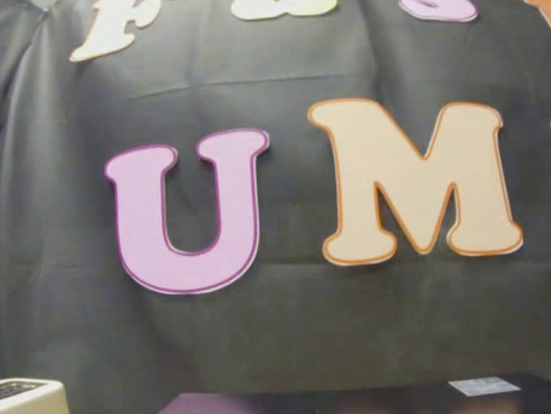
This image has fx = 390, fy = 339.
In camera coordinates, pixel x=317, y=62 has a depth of 29.2 inches.
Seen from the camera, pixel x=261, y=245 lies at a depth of 25.0 inches.
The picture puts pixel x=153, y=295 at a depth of 24.8 inches.
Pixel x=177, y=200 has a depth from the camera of 26.6 inches.
